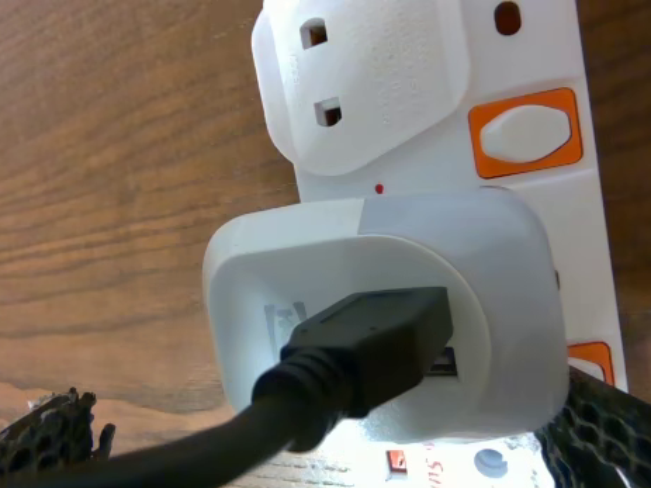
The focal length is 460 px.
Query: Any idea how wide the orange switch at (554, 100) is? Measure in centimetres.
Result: 2
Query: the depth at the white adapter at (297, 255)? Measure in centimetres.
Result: 8
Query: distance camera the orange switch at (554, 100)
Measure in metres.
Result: 0.09
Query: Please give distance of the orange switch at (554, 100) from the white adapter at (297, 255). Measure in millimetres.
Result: 62
